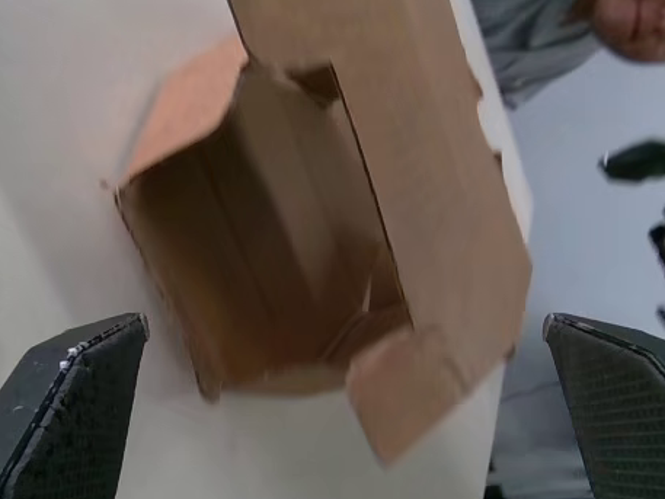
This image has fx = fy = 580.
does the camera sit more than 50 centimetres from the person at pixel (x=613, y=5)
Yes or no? Yes
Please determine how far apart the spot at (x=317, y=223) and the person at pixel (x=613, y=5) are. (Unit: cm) 83.3
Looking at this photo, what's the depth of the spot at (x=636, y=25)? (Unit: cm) 83.6
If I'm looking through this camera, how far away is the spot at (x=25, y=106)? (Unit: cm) 11.6
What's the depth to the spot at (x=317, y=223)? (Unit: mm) 184
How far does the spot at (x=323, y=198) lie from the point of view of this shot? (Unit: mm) 189
